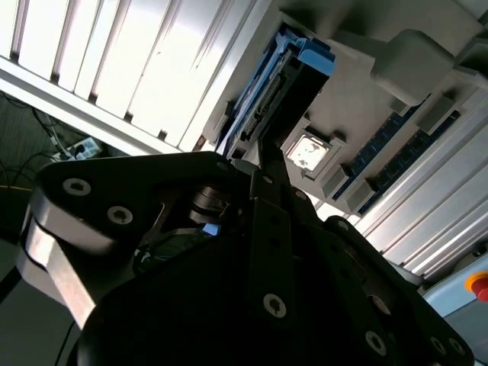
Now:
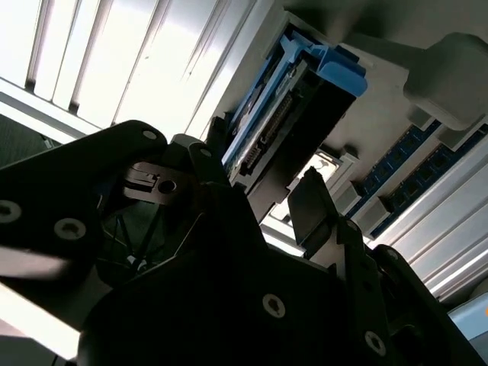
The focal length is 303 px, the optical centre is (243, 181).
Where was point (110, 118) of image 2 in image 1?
[124, 107]
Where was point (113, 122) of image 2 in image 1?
[128, 112]
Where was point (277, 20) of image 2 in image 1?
[273, 20]
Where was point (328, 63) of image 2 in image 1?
[305, 50]
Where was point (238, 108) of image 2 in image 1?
[239, 97]
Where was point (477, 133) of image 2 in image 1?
[449, 119]
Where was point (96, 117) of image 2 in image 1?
[112, 106]
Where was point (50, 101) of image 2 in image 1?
[72, 91]
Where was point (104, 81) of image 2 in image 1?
[121, 74]
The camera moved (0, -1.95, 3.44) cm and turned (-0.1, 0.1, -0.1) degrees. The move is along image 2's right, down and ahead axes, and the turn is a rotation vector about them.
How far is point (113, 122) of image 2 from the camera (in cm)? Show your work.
Same point in image 1: (128, 112)
Lens distortion: small
Without the rotation = (128, 112) rotated by (0.1, -0.1, 0.1) degrees = (127, 111)
Shift in x = 127 - 113 = 14 px
Pixels from centre = 127 - 243 = -116 px
Depth = (focal length * move right - pixels from centre * move ahead) / shift = (303 * 0 - (-116) * 3.44) / 14 = (0 - (-399.04)) / 14 = 399.04 / 14 = 28.5 cm
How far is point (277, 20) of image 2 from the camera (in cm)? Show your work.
Same point in image 1: (273, 20)
Lens distortion: small
Without the rotation = (273, 20) rotated by (0.1, -0.1, 0.1) degrees = (273, 19)
Shift in x = 273 - 277 = -4 px, too small to triangulate
Estimated depth ≈ 23.1 cm
